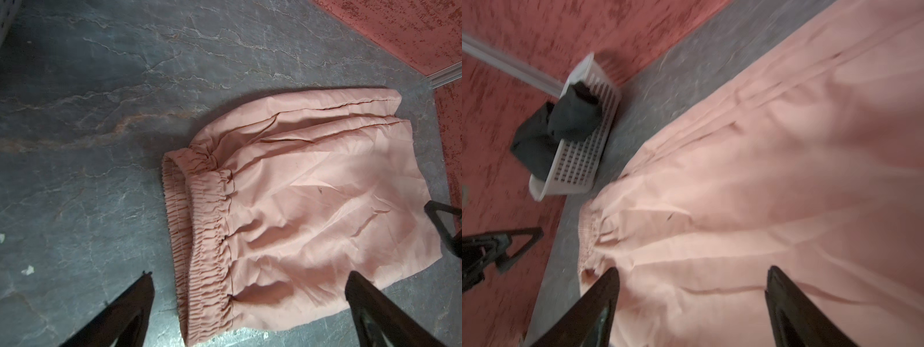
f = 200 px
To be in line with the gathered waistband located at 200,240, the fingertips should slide 4 cm left.
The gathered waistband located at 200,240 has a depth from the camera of 17 cm.
